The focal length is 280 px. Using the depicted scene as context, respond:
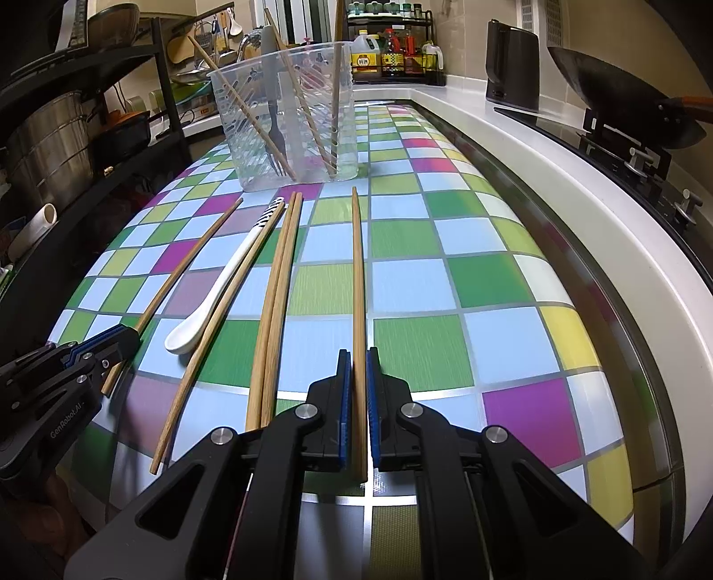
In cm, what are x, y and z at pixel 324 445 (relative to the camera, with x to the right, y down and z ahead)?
(-0.9, 4.3, 6.8)

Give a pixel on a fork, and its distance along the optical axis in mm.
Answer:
(276, 134), 245 mm

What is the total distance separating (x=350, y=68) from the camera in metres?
0.199

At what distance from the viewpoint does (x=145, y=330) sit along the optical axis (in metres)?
0.155

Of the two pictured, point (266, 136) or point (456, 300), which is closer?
point (456, 300)

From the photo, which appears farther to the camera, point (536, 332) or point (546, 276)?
point (546, 276)

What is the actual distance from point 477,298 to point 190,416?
17.3 cm

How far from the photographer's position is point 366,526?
0.254 feet

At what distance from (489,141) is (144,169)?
0.943 m

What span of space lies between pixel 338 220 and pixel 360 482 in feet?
0.624

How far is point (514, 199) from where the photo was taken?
26.1 centimetres

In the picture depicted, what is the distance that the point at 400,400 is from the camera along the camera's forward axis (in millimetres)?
87

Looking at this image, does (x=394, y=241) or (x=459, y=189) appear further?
(x=459, y=189)

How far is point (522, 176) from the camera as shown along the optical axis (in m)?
0.229

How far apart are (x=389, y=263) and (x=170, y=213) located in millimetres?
291

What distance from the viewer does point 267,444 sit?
63 mm

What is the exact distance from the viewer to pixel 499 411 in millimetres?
103

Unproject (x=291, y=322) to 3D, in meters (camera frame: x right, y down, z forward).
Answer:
(-0.037, 0.017, 0.152)
